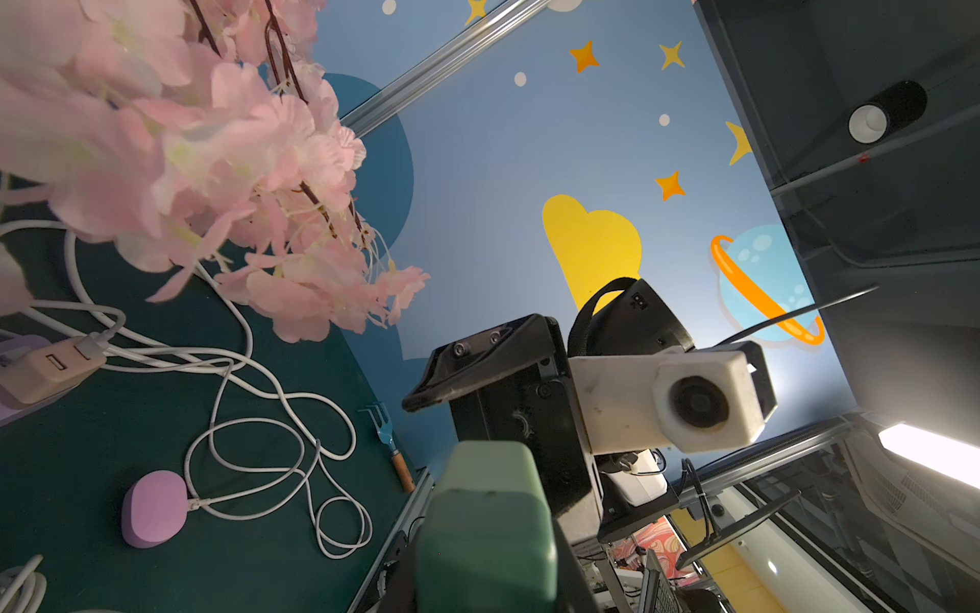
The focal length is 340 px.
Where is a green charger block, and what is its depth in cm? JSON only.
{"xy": [457, 558], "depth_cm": 7.0}
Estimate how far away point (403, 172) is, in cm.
74.8
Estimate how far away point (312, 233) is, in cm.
16.4
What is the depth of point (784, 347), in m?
0.716
